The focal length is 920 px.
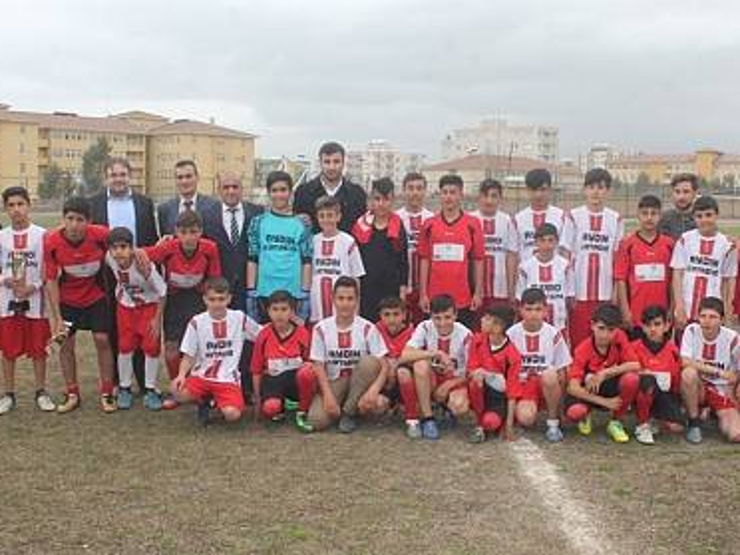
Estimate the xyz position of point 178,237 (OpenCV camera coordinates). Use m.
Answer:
(-1.33, -0.28, 6.37)

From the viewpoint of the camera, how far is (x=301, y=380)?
5.96m

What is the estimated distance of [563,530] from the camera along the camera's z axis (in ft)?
13.2

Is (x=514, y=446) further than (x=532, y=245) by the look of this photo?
No

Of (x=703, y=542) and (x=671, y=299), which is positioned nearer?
(x=703, y=542)

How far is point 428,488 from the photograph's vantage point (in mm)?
4622

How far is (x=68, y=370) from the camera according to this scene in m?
6.40

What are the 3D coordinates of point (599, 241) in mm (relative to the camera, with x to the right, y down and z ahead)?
(1643, -256, 6564)

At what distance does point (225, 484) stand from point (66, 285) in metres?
2.40

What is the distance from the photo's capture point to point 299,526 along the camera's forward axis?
4077 millimetres

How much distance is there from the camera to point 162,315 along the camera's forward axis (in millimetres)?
6504

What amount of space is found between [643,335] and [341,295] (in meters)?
2.03

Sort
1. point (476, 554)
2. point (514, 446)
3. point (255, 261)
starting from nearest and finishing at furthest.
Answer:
point (476, 554) → point (514, 446) → point (255, 261)

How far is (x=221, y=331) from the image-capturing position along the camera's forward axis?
6127 mm

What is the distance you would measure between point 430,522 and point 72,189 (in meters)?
45.7

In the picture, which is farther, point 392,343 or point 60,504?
point 392,343

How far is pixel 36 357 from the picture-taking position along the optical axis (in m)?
6.42

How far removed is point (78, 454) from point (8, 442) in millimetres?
551

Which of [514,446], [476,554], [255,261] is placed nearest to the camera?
[476,554]

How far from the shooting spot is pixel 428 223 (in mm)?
6580

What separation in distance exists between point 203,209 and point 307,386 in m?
1.72

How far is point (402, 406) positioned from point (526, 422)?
0.94m

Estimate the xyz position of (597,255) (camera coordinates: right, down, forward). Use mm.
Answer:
(1632, -157, 6578)
